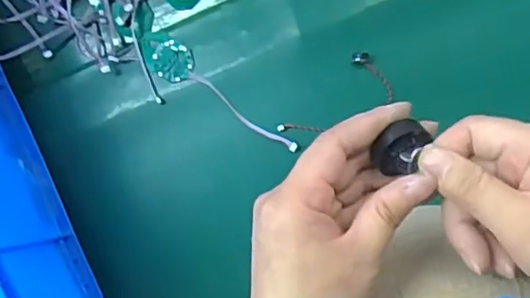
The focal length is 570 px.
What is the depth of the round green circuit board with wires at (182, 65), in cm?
50.6
